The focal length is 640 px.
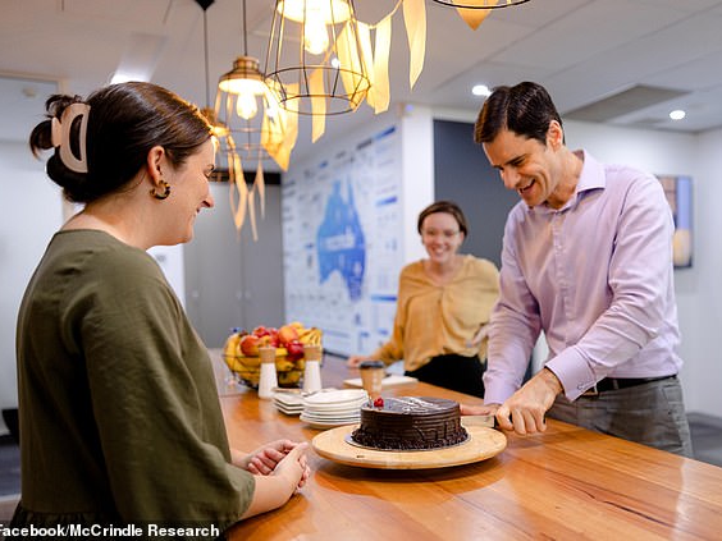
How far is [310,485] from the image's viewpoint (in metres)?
1.31

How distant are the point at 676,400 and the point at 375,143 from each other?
13.2 feet

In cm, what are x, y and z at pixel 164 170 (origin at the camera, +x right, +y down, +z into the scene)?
(-32, -16, 106)

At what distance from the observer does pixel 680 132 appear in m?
5.94

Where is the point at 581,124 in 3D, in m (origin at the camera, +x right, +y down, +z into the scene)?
(1.95, -1.29, 5.58)

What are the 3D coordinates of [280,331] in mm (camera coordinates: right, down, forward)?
(-308, 237, 2460)

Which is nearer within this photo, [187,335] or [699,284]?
[187,335]

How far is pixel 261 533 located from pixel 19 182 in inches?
167

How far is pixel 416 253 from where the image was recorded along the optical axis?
16.6 ft

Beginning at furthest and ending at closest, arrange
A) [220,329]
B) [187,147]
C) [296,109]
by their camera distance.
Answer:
[220,329] > [296,109] > [187,147]

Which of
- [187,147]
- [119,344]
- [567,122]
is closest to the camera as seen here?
[119,344]

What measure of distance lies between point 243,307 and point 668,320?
6.64m

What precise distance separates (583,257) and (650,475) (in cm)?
68

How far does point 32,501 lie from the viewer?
0.94 metres

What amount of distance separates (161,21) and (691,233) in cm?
494

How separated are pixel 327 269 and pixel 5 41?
12.5ft

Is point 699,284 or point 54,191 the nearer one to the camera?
point 54,191

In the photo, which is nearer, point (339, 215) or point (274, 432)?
point (274, 432)

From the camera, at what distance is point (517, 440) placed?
62.4 inches

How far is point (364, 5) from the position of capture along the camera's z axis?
3.07 meters

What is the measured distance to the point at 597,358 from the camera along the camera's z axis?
1.55m

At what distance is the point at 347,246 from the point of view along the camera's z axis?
6.14 metres

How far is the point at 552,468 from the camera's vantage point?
1346 mm
